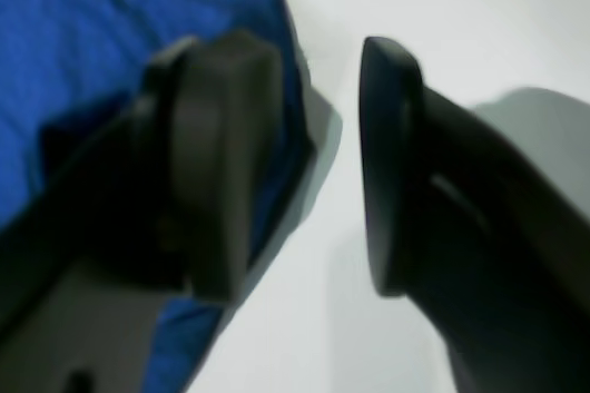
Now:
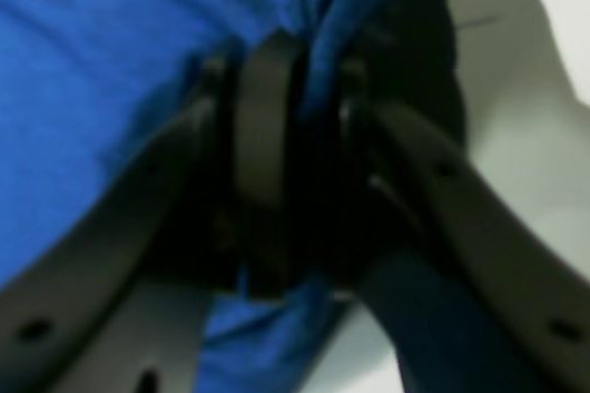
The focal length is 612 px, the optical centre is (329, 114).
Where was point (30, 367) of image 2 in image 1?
on the gripper
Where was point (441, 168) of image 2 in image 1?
on the gripper
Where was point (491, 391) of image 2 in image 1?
on the gripper
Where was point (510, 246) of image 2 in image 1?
on the gripper
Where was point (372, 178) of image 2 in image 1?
on the gripper
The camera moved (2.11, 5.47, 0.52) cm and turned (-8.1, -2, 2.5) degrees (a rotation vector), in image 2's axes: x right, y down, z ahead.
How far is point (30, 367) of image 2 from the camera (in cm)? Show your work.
In image 1: it moves with the camera, so can't triangulate
Depth ≈ 5.3 cm
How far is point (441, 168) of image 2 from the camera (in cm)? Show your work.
In image 1: it moves with the camera, so can't triangulate
Depth ≈ 8.6 cm
